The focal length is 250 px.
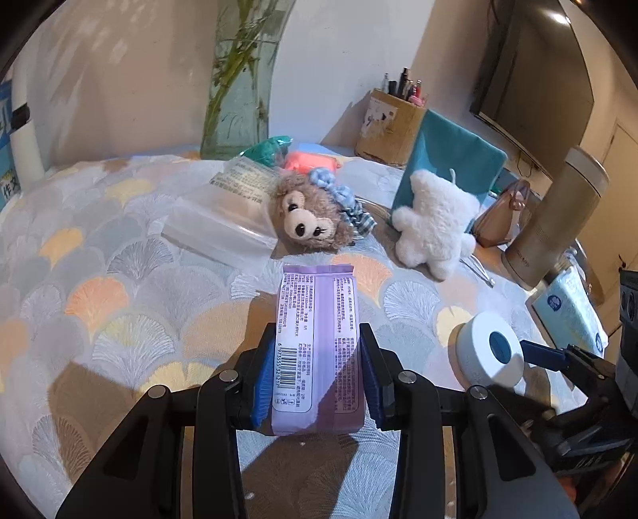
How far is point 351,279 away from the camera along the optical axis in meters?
0.12

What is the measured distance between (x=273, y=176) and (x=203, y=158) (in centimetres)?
14.8

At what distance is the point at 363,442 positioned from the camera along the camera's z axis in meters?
0.10

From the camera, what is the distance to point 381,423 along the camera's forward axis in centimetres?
6.4

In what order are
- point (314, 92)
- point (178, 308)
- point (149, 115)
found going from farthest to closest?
1. point (314, 92)
2. point (149, 115)
3. point (178, 308)

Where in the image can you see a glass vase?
[239, 92]

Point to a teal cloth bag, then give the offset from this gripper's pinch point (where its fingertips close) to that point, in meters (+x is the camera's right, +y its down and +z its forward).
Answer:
(451,160), offset (0.128, -0.135, 0.061)

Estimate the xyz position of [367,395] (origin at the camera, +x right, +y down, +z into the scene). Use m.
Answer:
(0.020, 0.051, 0.086)

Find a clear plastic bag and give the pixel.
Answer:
(223,216)

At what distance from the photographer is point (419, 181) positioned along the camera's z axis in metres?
0.19

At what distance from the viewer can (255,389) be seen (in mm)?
73

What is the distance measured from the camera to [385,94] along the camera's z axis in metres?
0.29

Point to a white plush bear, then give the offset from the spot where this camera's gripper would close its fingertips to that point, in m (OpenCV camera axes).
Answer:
[435, 224], offset (0.099, -0.070, 0.055)

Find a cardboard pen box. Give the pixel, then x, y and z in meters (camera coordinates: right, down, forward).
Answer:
[389,128], at (0.109, -0.205, 0.312)

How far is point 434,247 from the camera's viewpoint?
0.19 meters

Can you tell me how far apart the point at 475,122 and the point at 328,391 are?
65.3cm

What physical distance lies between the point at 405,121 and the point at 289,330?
33.9cm

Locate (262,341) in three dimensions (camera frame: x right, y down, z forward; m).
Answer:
(-0.023, 0.032, 0.100)

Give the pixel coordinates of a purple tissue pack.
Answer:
(317, 343)

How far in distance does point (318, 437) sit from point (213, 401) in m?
0.07

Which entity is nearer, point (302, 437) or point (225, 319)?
point (302, 437)

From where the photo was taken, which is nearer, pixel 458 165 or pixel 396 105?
pixel 458 165

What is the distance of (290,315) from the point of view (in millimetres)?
109
